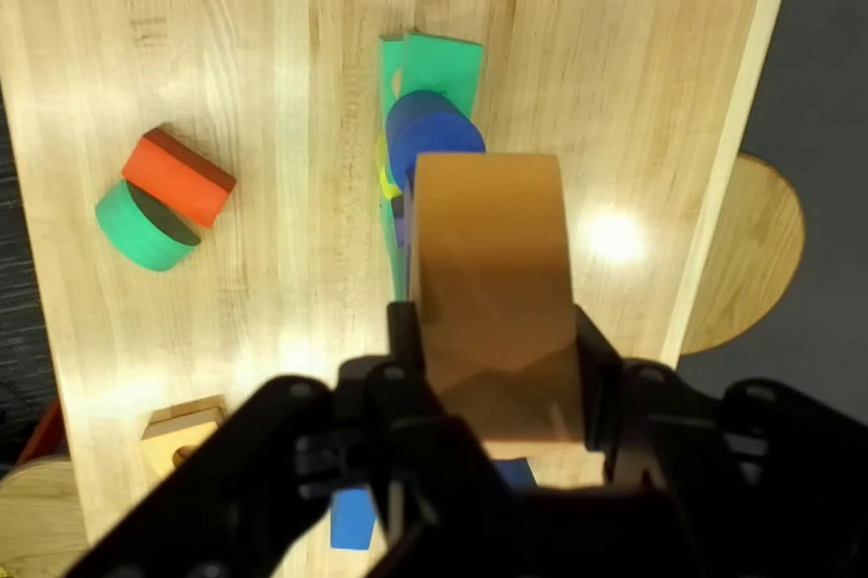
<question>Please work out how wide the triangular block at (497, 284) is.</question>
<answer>1.6 inches</answer>
